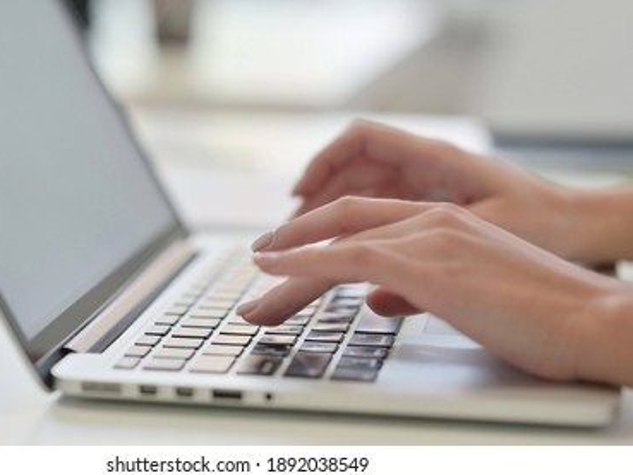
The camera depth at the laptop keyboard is 76.5 cm.
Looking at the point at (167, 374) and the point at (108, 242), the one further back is the point at (108, 242).
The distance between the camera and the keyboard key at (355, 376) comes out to 73.5 cm.
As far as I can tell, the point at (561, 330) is 71.9 cm from the camera.
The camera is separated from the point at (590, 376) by 71.9 cm.
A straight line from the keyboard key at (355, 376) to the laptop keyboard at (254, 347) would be 5.0 cm long.
